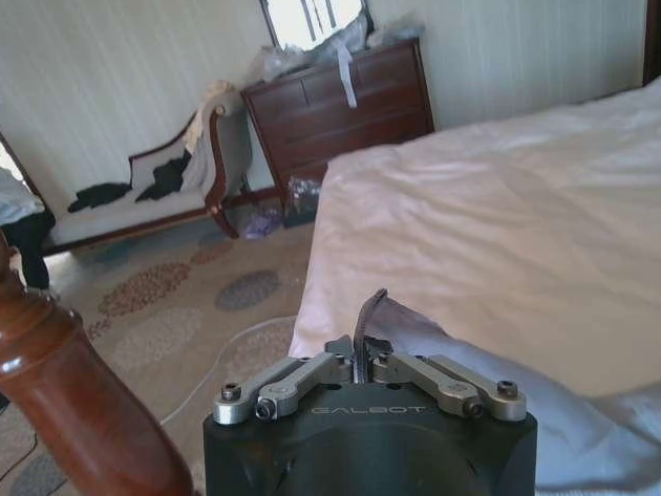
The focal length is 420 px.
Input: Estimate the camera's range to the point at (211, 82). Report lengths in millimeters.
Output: About 3143 millimeters.
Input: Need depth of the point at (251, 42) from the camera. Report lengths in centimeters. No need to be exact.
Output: About 301 centimeters.
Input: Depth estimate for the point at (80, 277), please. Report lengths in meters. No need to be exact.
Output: About 3.06 meters.
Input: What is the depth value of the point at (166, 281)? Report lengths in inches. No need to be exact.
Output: About 100 inches.
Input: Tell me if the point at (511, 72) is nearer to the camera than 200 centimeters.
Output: Nope.
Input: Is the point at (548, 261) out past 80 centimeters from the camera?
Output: Nope.
